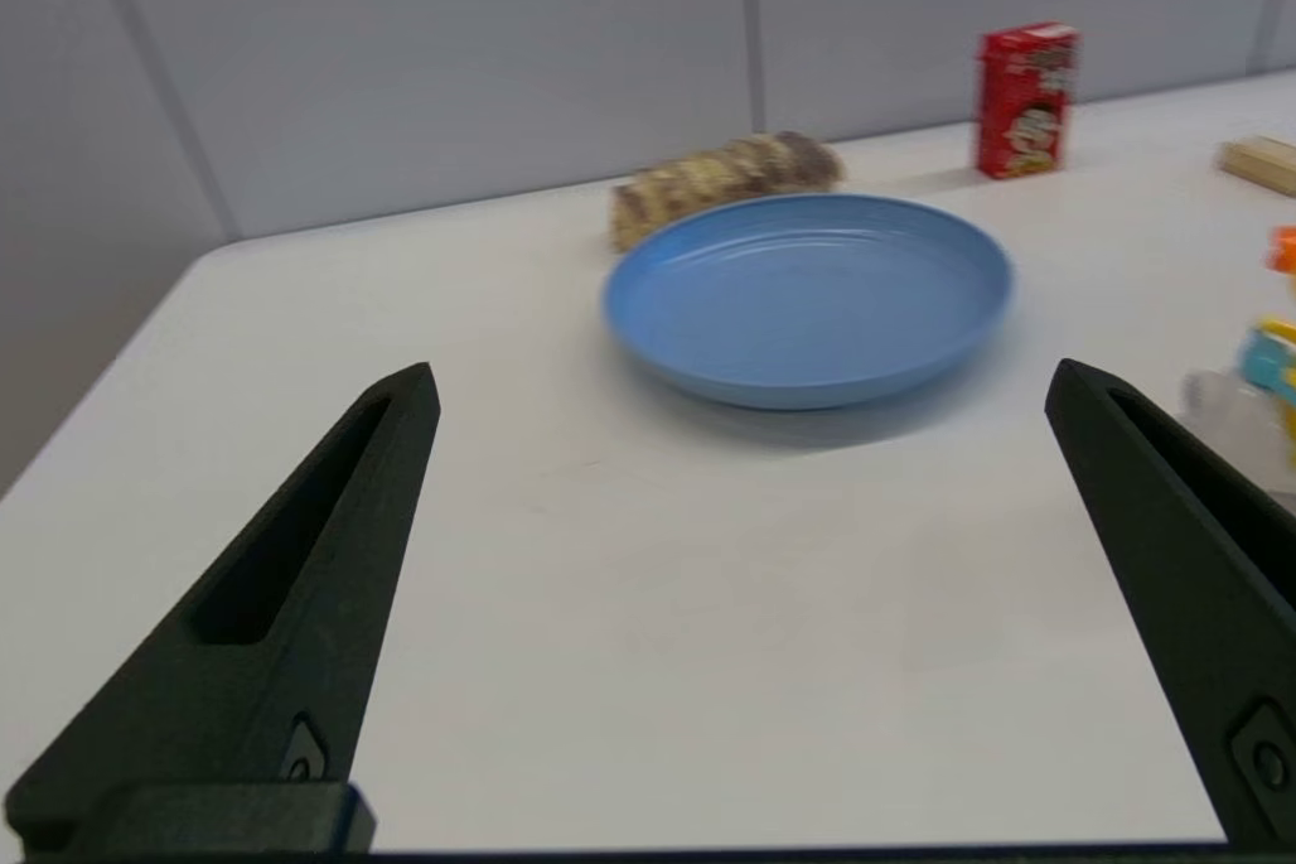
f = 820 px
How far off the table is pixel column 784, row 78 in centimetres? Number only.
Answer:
5.1
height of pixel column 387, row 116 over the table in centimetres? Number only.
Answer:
7.0
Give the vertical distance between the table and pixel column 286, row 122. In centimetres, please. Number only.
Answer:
7.7
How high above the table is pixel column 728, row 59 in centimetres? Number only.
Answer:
7.0
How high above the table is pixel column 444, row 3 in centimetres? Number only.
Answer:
13.6
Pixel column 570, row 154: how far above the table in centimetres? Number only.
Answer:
2.2
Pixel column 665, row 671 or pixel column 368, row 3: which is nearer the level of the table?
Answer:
pixel column 665, row 671
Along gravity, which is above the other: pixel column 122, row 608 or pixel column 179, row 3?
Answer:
pixel column 179, row 3
